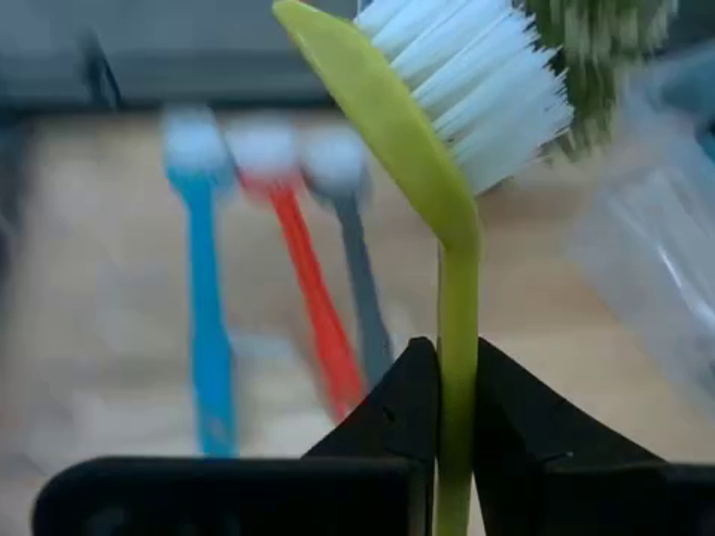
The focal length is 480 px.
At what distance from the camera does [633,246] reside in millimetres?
347

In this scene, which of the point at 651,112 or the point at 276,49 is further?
the point at 276,49

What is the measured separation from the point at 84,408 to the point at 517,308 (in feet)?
0.983

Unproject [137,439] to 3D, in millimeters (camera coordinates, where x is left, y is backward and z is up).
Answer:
(128, -287, -101)

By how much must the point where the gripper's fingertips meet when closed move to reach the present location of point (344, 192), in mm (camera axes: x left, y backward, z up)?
(24, -176, 64)

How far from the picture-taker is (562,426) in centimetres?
6.3

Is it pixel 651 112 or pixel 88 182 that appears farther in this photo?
pixel 88 182

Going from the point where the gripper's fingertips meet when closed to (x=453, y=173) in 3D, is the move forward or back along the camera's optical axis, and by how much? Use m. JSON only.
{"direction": "back", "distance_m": 0.029}

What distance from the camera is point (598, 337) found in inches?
14.22

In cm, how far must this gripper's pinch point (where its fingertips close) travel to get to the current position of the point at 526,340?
27.0

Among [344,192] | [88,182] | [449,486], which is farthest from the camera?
[88,182]

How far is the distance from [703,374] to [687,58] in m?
0.226

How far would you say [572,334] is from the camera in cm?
36.0

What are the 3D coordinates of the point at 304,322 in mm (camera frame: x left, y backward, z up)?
(36, -341, -38)

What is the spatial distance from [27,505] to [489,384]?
0.292 metres

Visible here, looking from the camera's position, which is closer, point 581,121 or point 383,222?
point 581,121

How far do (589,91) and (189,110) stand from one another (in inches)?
12.80

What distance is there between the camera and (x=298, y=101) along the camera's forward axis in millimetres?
454

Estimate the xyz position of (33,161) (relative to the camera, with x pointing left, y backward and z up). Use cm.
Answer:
(24.9, -38.6, 8.2)

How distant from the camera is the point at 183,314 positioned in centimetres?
33.3

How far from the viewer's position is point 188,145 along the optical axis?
289 millimetres

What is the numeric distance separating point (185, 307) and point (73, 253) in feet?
0.296

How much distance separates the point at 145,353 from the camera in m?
0.315

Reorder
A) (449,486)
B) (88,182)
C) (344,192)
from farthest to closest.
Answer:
(88,182) > (344,192) > (449,486)

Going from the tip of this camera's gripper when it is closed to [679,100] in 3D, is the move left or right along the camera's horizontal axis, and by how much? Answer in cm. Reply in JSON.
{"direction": "right", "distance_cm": 20.4}

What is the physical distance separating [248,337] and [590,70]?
0.274 m

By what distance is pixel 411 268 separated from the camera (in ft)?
1.228
